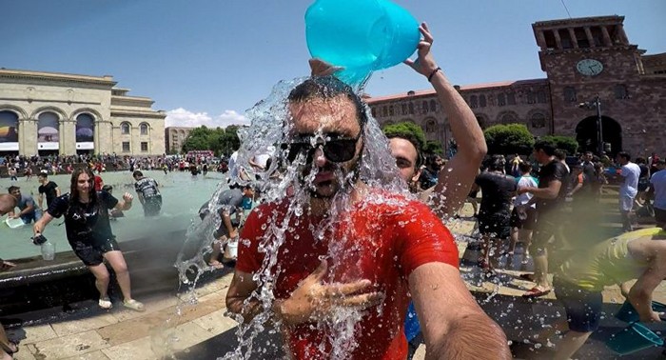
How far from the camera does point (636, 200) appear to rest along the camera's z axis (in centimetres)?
1374

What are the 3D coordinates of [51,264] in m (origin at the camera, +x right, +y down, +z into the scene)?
(-4.10, 1.23, 5.62)

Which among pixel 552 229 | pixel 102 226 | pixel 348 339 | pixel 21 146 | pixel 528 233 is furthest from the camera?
pixel 21 146

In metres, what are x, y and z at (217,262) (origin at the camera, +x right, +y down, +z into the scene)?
(-2.06, 1.46, 6.87)

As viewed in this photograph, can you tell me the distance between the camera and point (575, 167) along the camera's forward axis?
1101 cm

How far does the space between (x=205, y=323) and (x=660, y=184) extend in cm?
896

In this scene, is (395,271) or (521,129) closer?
(395,271)

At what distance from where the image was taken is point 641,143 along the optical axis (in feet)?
145

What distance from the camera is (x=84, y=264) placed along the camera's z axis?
5484 millimetres

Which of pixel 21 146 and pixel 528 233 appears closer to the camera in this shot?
pixel 528 233

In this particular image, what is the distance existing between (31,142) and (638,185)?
252ft

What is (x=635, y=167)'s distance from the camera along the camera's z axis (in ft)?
33.1

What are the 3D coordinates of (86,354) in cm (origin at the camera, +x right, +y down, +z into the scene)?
(-252, 178, 394)

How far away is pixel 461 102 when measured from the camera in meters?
2.31

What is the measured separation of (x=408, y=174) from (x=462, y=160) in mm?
594

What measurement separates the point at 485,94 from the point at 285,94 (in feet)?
193

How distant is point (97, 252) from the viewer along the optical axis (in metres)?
5.06

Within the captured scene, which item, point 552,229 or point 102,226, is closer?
point 102,226

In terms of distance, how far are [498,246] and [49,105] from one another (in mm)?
76085

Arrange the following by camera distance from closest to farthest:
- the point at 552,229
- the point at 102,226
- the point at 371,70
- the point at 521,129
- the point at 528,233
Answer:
1. the point at 371,70
2. the point at 102,226
3. the point at 552,229
4. the point at 528,233
5. the point at 521,129

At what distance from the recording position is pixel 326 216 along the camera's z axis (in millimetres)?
1586

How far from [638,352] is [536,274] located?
1977mm

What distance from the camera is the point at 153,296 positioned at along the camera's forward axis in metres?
5.61
